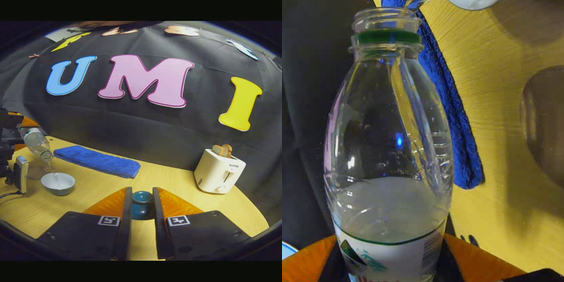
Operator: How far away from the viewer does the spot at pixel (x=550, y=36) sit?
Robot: 10.3 cm
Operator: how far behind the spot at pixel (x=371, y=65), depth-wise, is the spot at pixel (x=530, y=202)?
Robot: 11.1 cm
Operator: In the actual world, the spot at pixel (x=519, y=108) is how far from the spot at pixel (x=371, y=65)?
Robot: 13.2 cm
